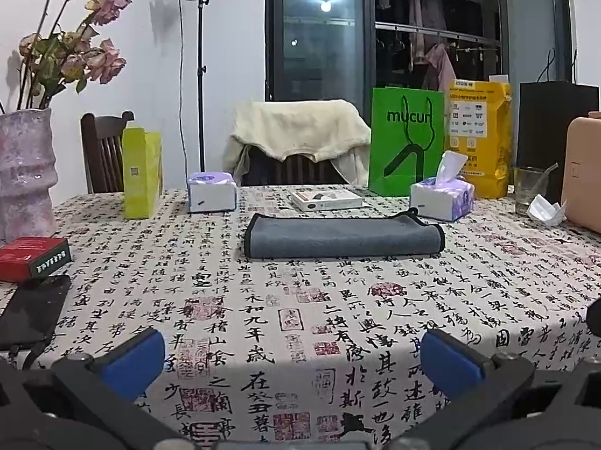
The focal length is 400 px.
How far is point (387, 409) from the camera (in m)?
0.354
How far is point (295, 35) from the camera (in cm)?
223.5
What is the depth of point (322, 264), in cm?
53.6
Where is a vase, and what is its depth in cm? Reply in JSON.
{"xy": [21, 170], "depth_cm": 56.2}
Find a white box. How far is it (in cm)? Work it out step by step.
Location: (306, 199)
Edges: (291, 200), (362, 198)
Apparent size = √((362 - 291)² + (200 - 198)²) = 71 px
True size ≈ 14.8 cm
Depth = focal length · true size / apparent size = 400 · 14.8 / 71 = 83.4 cm
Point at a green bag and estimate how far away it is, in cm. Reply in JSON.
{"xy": [407, 138], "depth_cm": 92.2}
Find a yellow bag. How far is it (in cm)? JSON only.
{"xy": [479, 107], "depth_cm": 89.4}
